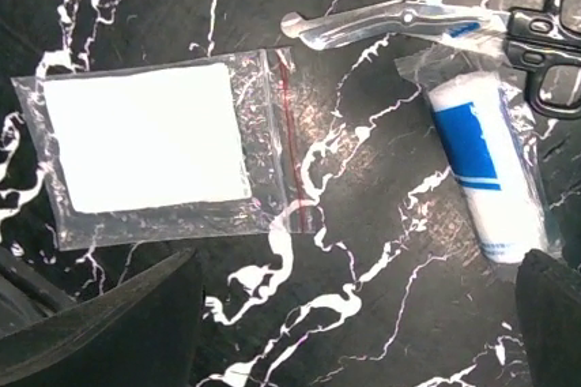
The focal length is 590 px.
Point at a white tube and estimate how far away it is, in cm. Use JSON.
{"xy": [471, 117], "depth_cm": 24.2}
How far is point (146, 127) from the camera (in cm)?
28.3
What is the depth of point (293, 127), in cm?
27.9
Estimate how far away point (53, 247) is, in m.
0.311
